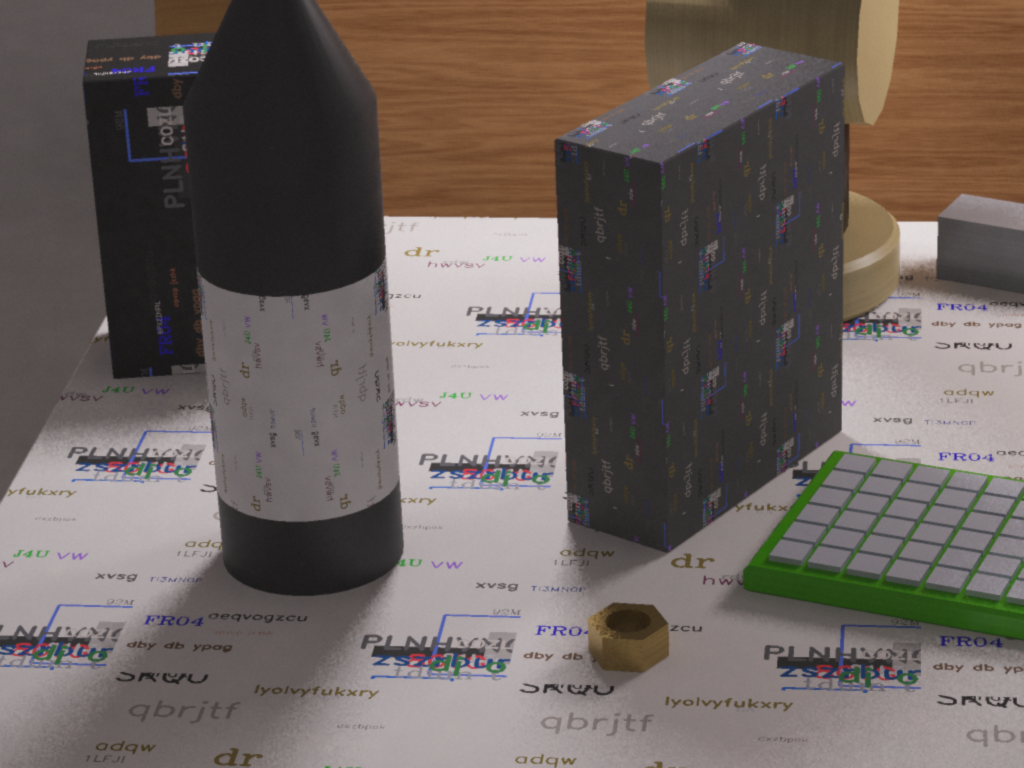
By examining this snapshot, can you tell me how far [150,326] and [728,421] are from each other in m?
0.351

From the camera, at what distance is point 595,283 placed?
1462 millimetres

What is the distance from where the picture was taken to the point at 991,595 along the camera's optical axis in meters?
1.418

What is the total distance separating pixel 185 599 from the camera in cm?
147.6

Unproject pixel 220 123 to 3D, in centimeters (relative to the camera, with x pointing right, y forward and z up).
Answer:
(-12.9, 138.1, 11.5)

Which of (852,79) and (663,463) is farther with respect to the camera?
(852,79)

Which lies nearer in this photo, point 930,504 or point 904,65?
point 930,504

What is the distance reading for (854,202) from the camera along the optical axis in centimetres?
179.5

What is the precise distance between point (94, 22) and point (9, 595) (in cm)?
319.4

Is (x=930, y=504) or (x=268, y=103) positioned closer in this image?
(x=268, y=103)

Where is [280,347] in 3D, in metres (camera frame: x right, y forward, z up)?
(-0.105, 1.418, 0.017)

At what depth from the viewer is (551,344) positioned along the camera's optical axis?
5.639 ft

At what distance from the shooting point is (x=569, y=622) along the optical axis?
1.442 m

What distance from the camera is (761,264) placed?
1.503 m

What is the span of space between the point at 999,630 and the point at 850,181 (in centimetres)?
81.2

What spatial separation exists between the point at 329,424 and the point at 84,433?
247mm

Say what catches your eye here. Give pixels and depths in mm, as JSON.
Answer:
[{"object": "box", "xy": [701, 291], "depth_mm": 1465}]

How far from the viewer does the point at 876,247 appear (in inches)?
68.29
